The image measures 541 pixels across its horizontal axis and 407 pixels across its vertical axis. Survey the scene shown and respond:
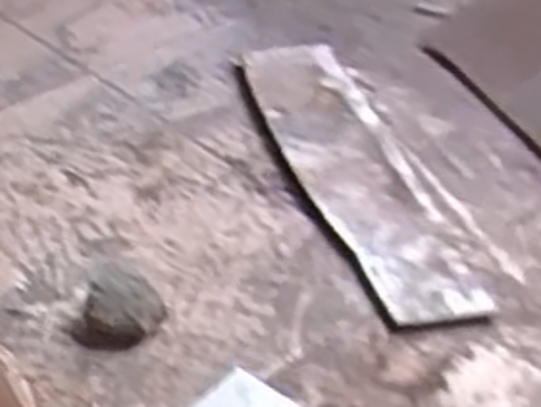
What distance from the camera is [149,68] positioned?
1.145 m

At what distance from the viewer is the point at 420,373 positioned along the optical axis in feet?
2.755

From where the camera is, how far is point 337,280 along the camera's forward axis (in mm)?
908

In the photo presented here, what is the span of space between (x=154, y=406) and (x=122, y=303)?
0.273 ft

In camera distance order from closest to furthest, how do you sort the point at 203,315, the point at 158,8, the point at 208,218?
1. the point at 203,315
2. the point at 208,218
3. the point at 158,8

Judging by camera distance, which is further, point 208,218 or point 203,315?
point 208,218

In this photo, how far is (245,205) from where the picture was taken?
97.9cm

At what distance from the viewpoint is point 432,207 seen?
0.998 m

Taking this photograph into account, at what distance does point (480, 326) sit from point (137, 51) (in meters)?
0.481

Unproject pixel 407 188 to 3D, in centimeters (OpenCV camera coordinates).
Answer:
(11.5, -1.2, 100.8)

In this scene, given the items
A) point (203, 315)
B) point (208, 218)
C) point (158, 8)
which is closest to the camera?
point (203, 315)

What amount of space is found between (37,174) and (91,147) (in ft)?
0.211

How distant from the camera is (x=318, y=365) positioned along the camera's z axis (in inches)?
32.77

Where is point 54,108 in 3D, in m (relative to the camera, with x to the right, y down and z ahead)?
(-0.202, -0.089, 1.064)

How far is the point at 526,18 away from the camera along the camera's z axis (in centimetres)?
121.5

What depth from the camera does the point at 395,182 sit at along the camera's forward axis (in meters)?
1.014

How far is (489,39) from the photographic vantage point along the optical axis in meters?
1.220

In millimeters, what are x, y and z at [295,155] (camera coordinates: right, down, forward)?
(21, -42, 1029)

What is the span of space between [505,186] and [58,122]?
0.403m

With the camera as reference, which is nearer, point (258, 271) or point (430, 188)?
point (258, 271)

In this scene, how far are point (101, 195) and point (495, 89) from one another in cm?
44.1

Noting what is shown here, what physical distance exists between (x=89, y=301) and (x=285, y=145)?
0.279 meters

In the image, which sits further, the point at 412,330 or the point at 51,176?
the point at 51,176
